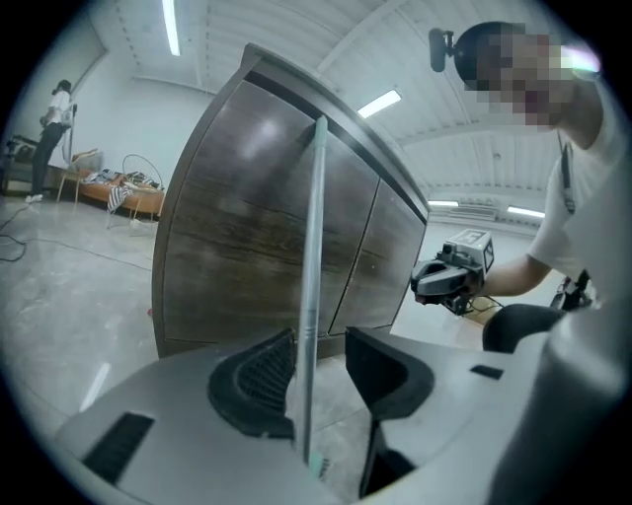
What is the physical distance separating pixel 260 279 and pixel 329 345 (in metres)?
0.297

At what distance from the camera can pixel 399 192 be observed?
422 millimetres

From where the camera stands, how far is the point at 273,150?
0.209m

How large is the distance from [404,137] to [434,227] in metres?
3.287

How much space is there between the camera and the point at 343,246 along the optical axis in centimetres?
34.0

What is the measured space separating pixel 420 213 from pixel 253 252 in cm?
61.1

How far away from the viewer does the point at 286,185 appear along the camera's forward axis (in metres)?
0.237

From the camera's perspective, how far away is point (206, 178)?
169 millimetres

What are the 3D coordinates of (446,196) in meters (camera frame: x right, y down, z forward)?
(3.661, -1.629, 3.338)

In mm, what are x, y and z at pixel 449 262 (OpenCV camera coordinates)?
(246, 18, 227)

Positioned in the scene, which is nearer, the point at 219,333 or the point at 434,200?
the point at 219,333

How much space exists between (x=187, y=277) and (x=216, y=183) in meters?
0.147

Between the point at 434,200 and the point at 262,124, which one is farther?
the point at 434,200

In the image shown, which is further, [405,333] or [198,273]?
[405,333]

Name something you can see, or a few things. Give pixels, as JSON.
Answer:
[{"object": "handle", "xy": [313, 256]}]

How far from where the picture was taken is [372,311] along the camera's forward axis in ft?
1.565

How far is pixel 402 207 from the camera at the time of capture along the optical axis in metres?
0.447

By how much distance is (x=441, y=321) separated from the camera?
144.0 centimetres
